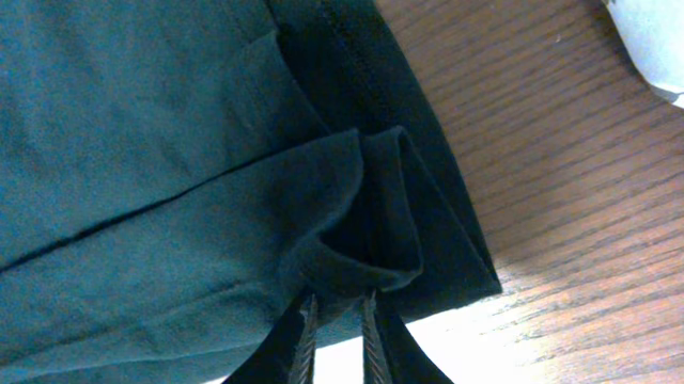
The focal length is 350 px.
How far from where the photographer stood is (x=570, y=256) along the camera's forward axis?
10.7cm

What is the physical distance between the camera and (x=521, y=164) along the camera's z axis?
106 millimetres

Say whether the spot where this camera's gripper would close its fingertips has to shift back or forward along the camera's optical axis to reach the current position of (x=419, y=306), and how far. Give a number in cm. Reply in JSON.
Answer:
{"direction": "forward", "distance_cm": 1.8}

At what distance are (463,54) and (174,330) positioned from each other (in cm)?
13.9

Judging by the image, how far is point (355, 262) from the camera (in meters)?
0.103

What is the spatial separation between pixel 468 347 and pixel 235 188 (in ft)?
0.314

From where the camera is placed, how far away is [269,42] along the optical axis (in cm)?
10.7

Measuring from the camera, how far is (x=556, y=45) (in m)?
0.100

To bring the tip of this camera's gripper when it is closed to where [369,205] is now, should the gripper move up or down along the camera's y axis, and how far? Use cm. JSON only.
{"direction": "up", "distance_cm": 3.0}

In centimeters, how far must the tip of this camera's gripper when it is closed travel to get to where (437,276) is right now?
3.6

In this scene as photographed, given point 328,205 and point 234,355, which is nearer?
point 328,205

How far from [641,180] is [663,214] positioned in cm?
1.2

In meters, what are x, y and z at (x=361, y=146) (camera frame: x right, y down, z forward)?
(0.007, -0.013, 0.105)

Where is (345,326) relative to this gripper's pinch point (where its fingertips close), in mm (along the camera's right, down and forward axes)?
(3, 11, 22)

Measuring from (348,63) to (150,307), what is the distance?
0.379ft

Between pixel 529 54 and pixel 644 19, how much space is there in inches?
1.04

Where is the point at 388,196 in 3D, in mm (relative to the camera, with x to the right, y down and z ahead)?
(15, 2, 106)

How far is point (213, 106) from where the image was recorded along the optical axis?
11.4cm

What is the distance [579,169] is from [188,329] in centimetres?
14.2

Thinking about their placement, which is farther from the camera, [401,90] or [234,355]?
[234,355]

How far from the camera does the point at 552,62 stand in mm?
101

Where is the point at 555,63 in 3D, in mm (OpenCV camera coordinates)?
(63, -37, 100)

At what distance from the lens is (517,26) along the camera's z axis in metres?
0.101

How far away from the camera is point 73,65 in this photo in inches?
4.84
